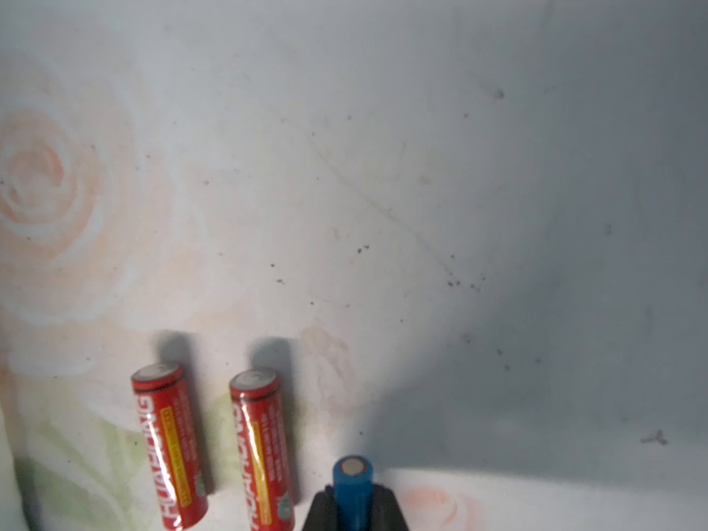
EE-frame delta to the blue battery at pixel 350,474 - Right 0.00 metres, up 0.01 metres, back 0.00 metres.
